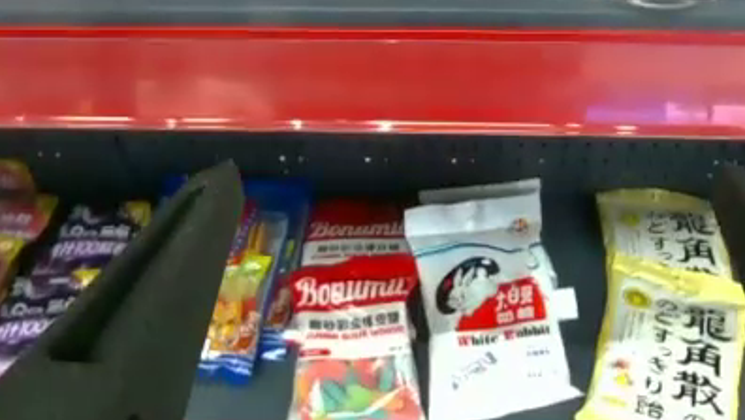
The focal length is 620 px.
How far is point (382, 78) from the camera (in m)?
0.236
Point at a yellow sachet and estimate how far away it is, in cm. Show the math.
Pixel: (676, 334)
Endpoints: (599, 347), (738, 376)
Size in the image = sqrt((738 - 599)**2 + (376 - 347)**2) = 142 px
Actual size ~ 12.3 cm
Distance = focal length * actual size / size in the image = 620 * 12.3 / 142 = 53.7 cm
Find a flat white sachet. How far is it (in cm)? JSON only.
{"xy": [484, 326], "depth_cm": 57.0}
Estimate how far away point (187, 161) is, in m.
0.700
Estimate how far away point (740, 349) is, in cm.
56.9
